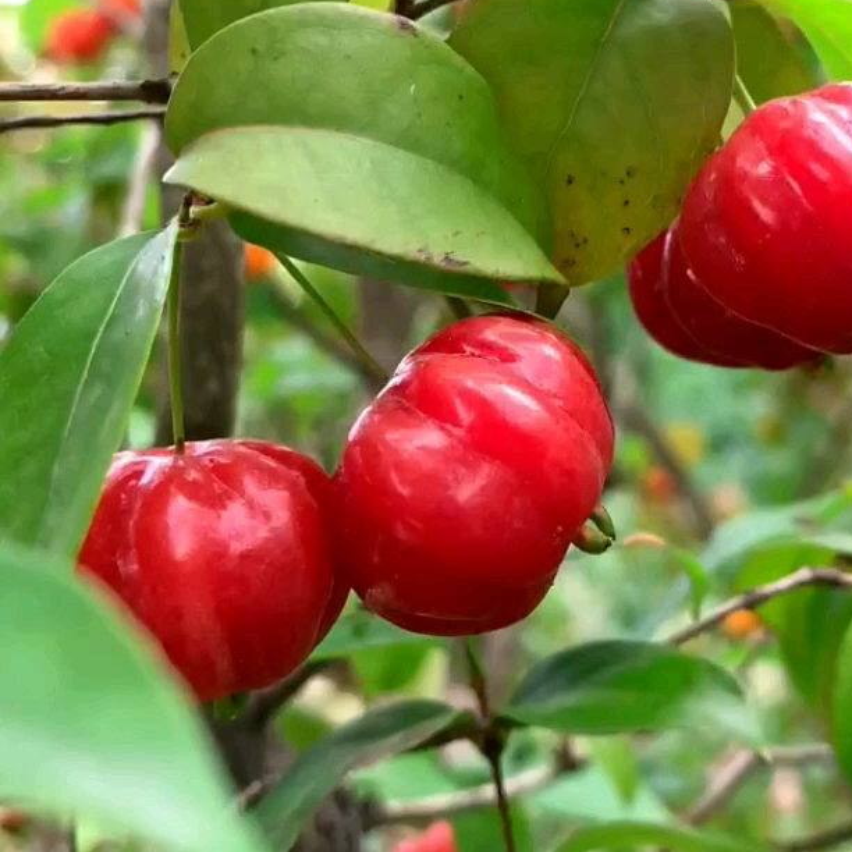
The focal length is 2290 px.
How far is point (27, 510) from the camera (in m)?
0.17
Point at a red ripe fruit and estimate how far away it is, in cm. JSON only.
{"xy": [471, 476], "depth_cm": 18.0}
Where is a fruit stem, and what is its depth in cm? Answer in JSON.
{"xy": [176, 347], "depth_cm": 20.2}
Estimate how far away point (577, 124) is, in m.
0.20
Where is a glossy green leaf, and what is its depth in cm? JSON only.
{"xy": [362, 198], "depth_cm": 17.6}
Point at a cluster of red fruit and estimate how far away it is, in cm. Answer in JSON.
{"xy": [373, 525], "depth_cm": 18.1}
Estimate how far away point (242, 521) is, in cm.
18.2
